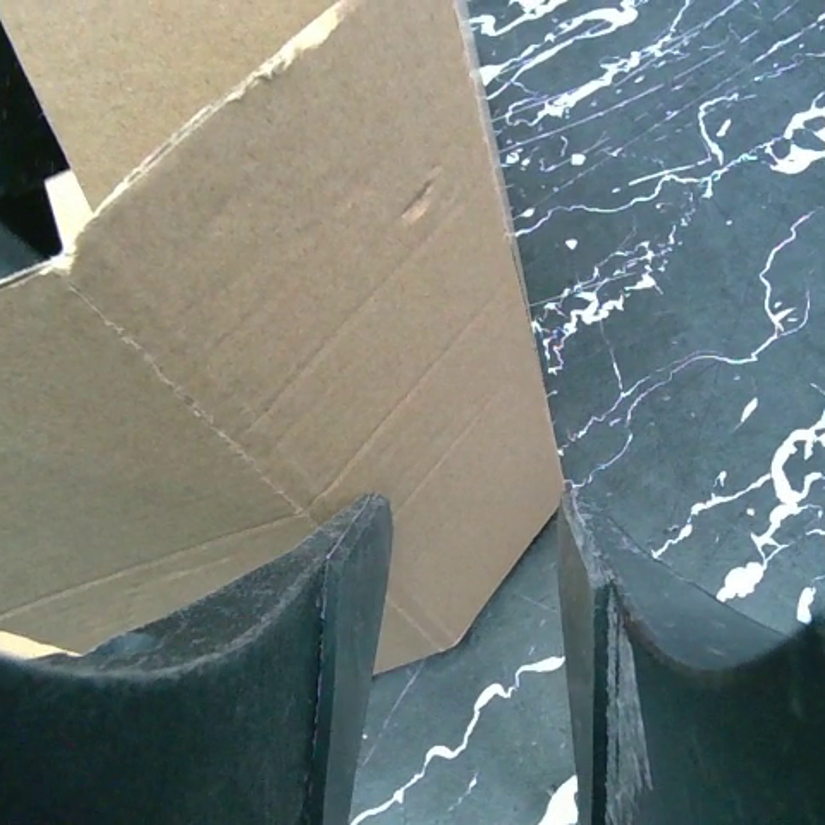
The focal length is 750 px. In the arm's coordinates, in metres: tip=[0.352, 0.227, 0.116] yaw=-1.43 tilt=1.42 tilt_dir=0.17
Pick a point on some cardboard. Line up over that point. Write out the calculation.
Cardboard: pixel (69, 447)
Going straight down, the gripper lands at: (538, 638)
Gap right in the picture ≈ -0.054 m
Gap up in the picture ≈ -0.004 m
Picture right, in the arm's axes = (cos(yaw), sin(yaw)) = (cos(-1.43), sin(-1.43)) = (0.140, -0.990)
Picture up, in the arm's axes = (-sin(yaw), cos(yaw)) = (0.990, 0.140)
Move = gap right × picture right + gap up × picture up = -0.054 × (0.140, -0.990) + (-0.004) × (0.990, 0.140) = (-0.012, 0.053) m
Target = tip + move = (0.352, 0.227) + (-0.012, 0.053) = (0.340, 0.280) m
Distance to move = √((-0.012)² + 0.053²) = 0.054 m
Lined up before moving (within 0.02 m)? 0.054 ≥ 0.02, so no
